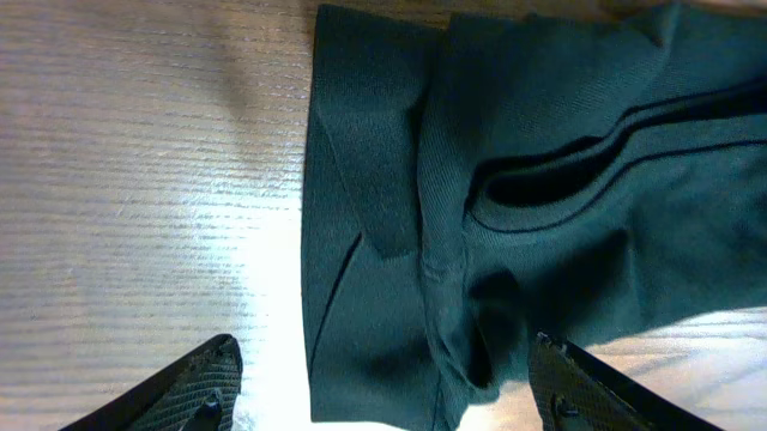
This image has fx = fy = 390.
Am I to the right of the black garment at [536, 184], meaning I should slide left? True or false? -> false
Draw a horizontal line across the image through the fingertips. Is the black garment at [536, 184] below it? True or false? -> False.
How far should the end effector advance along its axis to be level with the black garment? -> Estimated 7.9 centimetres.
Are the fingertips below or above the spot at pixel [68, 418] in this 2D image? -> In the 2D image, the fingertips are above the spot at pixel [68, 418].
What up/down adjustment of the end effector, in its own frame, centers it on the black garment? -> 1.4 centimetres up in the tool frame.
